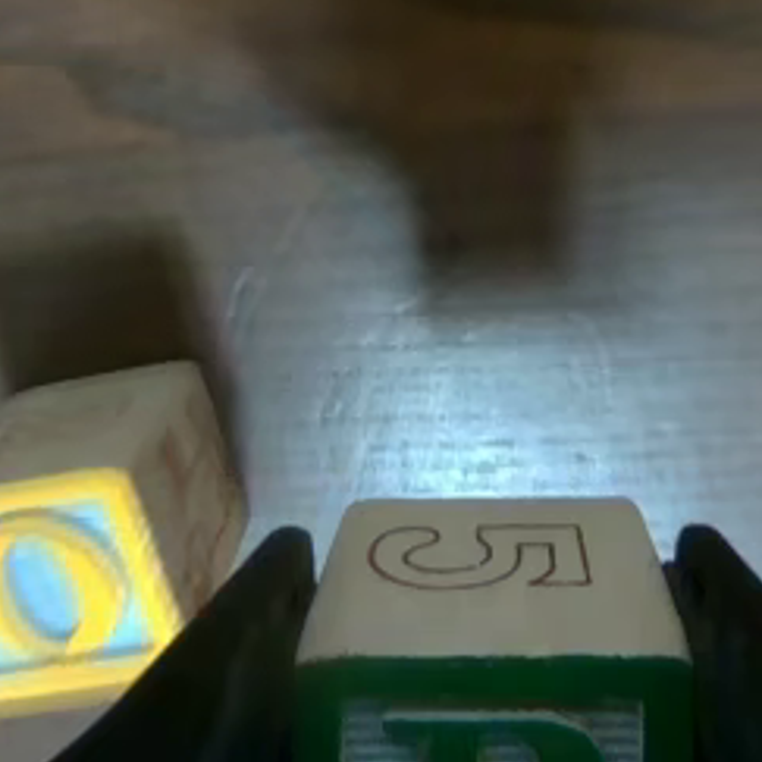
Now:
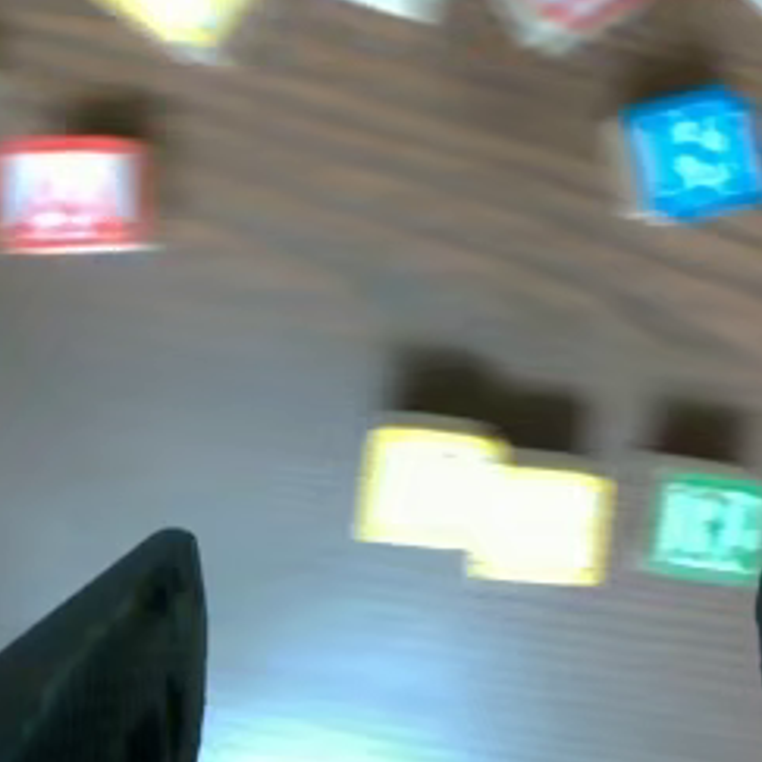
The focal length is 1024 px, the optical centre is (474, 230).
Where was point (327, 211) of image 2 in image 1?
out of view
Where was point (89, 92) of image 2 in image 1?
out of view
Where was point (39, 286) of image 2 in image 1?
out of view
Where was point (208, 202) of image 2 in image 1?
out of view
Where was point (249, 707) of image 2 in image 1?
out of view
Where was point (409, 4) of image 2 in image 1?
out of view
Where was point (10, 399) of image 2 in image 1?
out of view
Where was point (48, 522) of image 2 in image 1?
out of view
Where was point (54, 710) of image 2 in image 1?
on the gripper
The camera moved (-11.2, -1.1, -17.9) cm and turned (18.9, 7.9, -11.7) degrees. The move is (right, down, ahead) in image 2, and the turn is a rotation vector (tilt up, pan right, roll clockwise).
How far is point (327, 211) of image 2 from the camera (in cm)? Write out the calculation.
Same point in image 1: out of view, so can't triangulate
Estimated depth ~ 29.8 cm
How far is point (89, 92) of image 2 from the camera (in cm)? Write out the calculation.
Same point in image 1: out of view, so can't triangulate
Estimated depth ~ 29.3 cm
